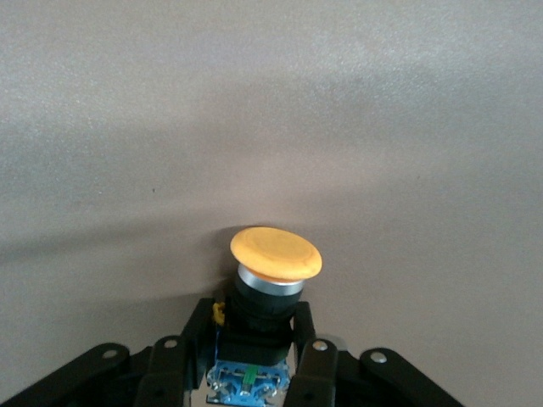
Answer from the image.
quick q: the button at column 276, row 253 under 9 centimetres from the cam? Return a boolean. false
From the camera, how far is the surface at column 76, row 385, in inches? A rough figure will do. 4 inches
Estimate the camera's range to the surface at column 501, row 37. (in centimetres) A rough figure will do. 14 centimetres
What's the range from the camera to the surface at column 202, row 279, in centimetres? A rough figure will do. 16 centimetres
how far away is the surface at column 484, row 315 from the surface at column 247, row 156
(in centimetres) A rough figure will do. 16 centimetres
